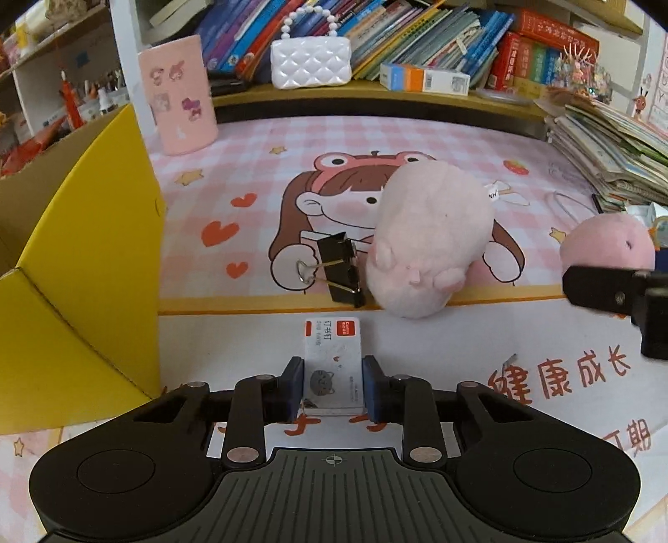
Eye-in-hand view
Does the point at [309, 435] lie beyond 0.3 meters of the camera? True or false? False
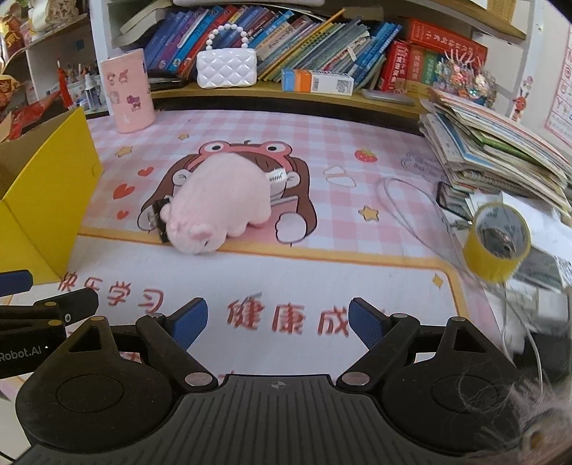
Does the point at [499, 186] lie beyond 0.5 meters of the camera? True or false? False
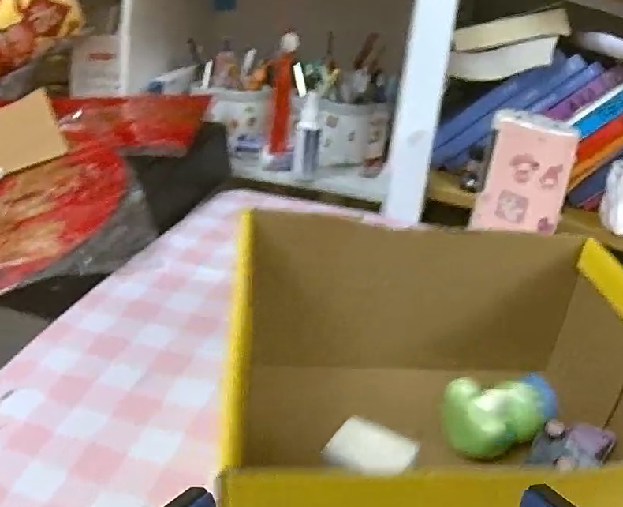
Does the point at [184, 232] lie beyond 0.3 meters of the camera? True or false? True
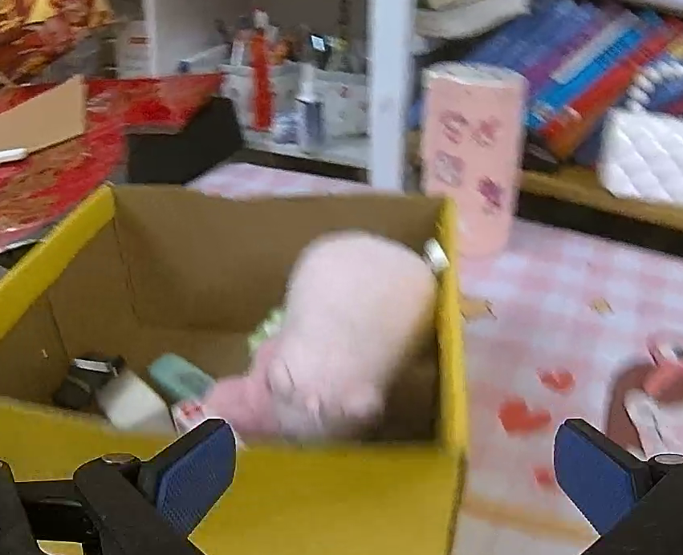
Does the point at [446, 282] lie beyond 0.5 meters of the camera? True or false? False
